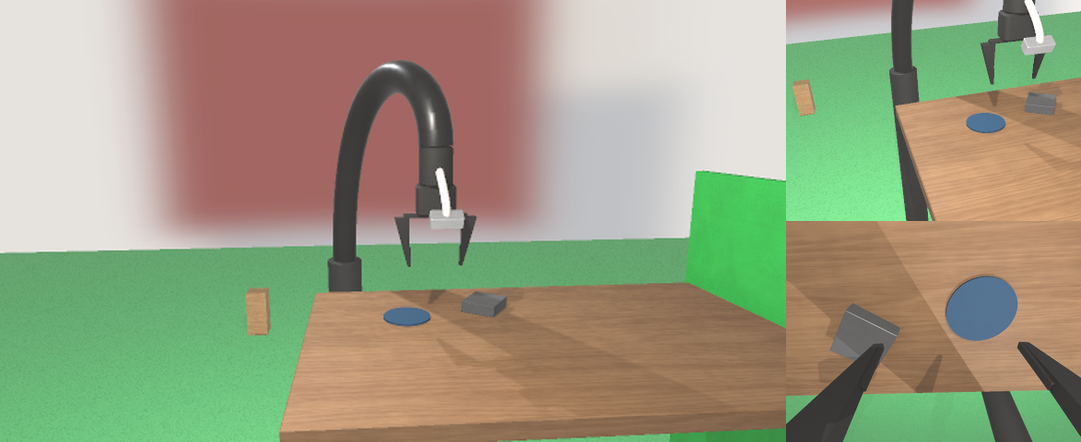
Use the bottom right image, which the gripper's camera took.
How far are the coaster near column 981, row 307 and the box near column 862, row 333 from each other? In metres, please. Format: JSON
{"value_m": 0.16}
From where this photo was taken, how far away is the box near column 862, row 333? In metres, please. Format: JSON
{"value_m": 0.21}
Given point column 872, row 273 and point column 904, row 406, return the one farther from the camera. Format: JSON
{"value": "point column 904, row 406"}
